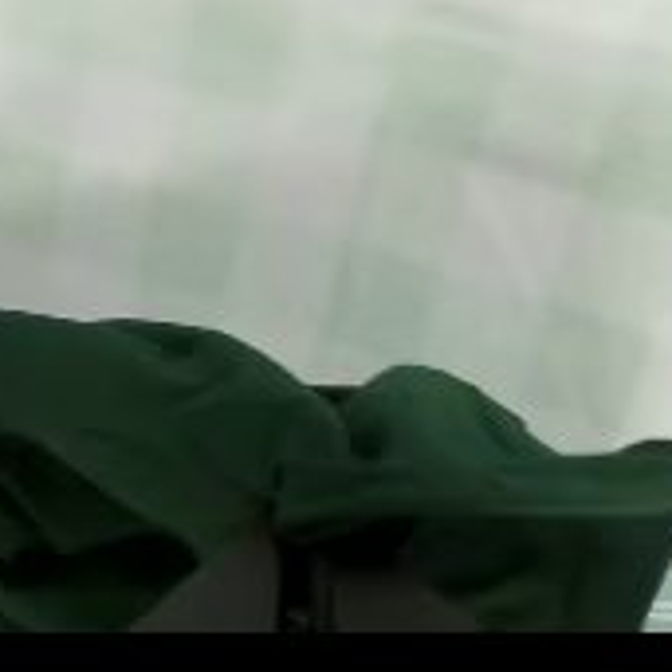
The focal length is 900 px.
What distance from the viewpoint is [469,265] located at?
13.69 inches

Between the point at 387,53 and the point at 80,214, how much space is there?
0.145 meters

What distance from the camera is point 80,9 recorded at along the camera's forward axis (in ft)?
1.196

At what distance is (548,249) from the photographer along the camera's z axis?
13.37 inches

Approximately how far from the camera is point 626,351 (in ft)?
1.114

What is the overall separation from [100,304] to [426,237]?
5.68 inches

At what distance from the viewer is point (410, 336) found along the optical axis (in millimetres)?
358

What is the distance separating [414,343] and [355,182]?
0.067 m

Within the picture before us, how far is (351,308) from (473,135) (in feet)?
0.266

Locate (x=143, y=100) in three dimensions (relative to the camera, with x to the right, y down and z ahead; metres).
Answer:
(-0.079, -0.096, 0.366)

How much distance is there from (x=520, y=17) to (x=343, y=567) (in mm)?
241

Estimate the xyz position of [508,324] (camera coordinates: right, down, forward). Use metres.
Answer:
(0.066, -0.004, 0.348)

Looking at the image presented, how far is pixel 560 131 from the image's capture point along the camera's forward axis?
33.3cm

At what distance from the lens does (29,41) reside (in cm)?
37.3

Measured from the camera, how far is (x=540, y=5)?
1.070 ft

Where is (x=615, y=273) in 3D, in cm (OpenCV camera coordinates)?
(10.2, -2.3, 33.5)

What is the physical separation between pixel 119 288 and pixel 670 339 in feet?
0.726

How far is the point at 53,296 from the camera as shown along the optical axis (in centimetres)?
39.3
